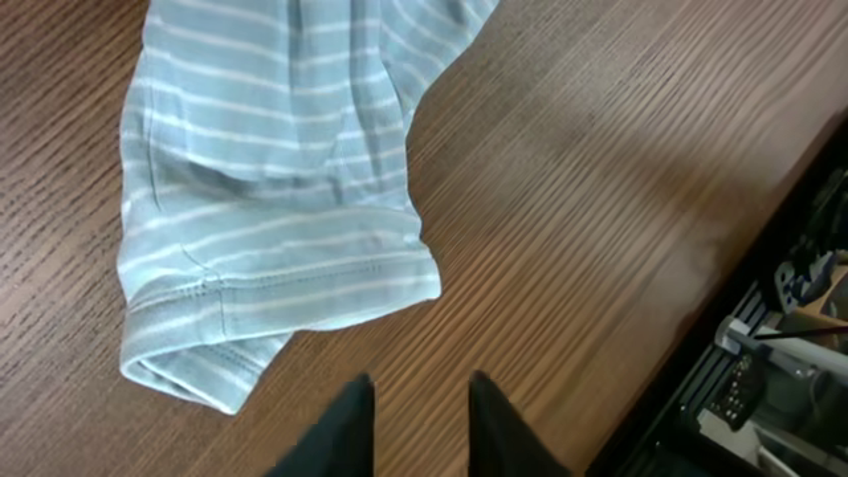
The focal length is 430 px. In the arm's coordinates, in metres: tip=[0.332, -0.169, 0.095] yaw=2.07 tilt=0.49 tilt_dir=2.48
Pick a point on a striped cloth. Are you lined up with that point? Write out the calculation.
Striped cloth: at (272, 247)
Going straight down, the gripper lands at: (334, 282)
Error right in the picture ≈ -0.021 m
Error up in the picture ≈ 0.015 m
Picture right, in the arm's axes = (cos(yaw), sin(yaw)) = (cos(2.07), sin(2.07)) = (-0.479, 0.878)
Picture up, in the arm's axes = (-sin(yaw), cos(yaw)) = (-0.878, -0.479)
Move = error right × picture right + error up × picture up = -0.021 × (-0.479, 0.878) + 0.015 × (-0.878, -0.479) = (-0.003, -0.026) m
Target = tip + move = (0.332, -0.169) + (-0.003, -0.026) = (0.329, -0.195) m
Length of the move = √((-0.003)² + (-0.026)²) = 0.026 m
Lined up (within 0.02 m)? 0.026 ≥ 0.02, so no
